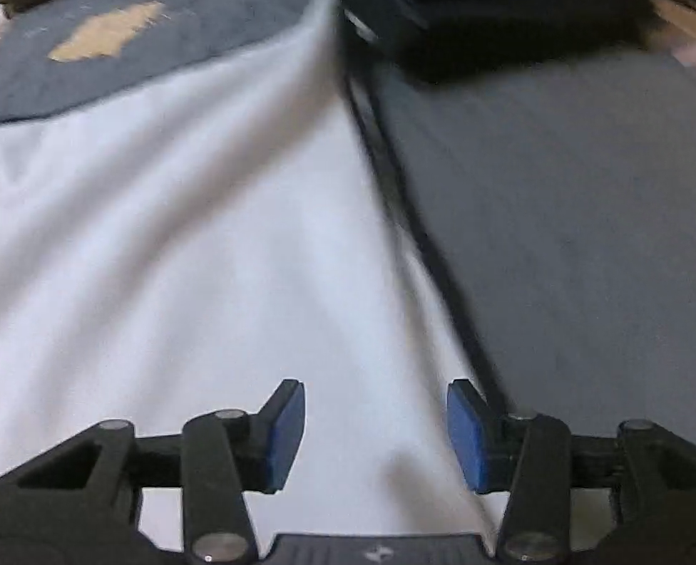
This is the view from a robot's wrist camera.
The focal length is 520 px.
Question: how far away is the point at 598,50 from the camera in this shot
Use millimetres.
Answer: 420 millimetres

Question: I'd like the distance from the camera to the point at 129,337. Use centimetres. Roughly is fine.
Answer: 29 centimetres

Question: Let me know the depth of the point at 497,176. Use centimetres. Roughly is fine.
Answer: 33 centimetres

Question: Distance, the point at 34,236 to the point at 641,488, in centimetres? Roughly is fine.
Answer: 42 centimetres

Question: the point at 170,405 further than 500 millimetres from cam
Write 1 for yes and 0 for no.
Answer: 0

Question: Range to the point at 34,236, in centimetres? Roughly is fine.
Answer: 36 centimetres

